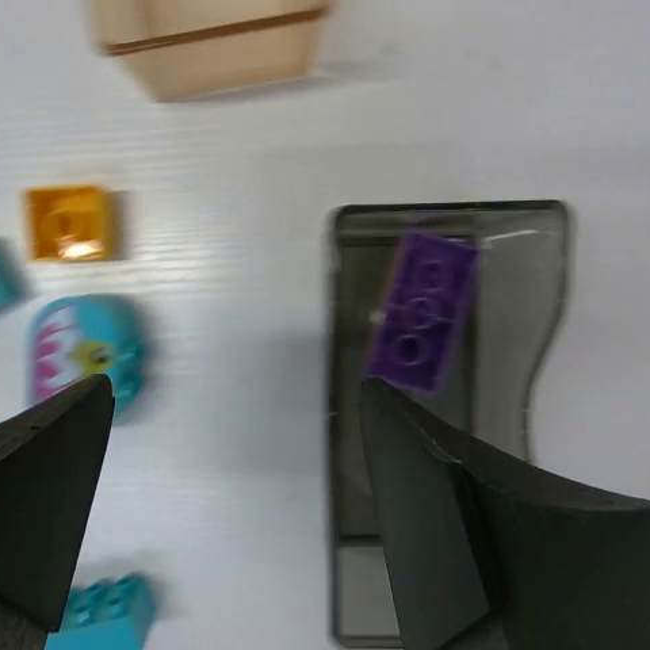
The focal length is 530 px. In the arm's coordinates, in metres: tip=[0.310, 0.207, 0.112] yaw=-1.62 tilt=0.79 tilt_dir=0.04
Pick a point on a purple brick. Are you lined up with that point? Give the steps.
Purple brick: at (427, 304)
Spot straight below the gripper: (261, 345)
Offset right in the image ≈ 0.070 m
Offset up in the image ≈ 0.021 m
Image right, in the arm's axes = (cos(yaw), sin(yaw)) = (cos(-1.62), sin(-1.62)) = (-0.049, -0.999)
Image up, in the arm's axes = (-sin(yaw), cos(yaw)) = (0.999, -0.049)
Move = offset right × image right + offset up × image up = 0.070 × (-0.049, -0.999) + 0.021 × (0.999, -0.049) = (0.018, -0.071) m
Goal = tip + move = (0.310, 0.207) + (0.018, -0.071) = (0.328, 0.136) m
Length of the move = √(0.018² + (-0.071)²) = 0.073 m
Lined up (within 0.02 m)? 0.073 ≥ 0.02, so no
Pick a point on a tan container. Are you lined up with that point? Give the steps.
Tan container: at (186, 48)
Spot straight below the gripper: (261, 345)
Offset right in the image ≈ -0.022 m
Offset up in the image ≈ 0.110 m
Image right, in the arm's axes = (cos(yaw), sin(yaw)) = (cos(-1.62), sin(-1.62)) = (-0.049, -0.999)
Image up, in the arm's axes = (-sin(yaw), cos(yaw)) = (0.999, -0.049)
Move = offset right × image right + offset up × image up = -0.022 × (-0.049, -0.999) + 0.110 × (0.999, -0.049) = (0.111, 0.017) m
Goal = tip + move = (0.310, 0.207) + (0.111, 0.017) = (0.421, 0.224) m
Length of the move = √(0.111² + 0.017²) = 0.112 m
Lined up (within 0.02 m)? 0.112 ≥ 0.02, so no
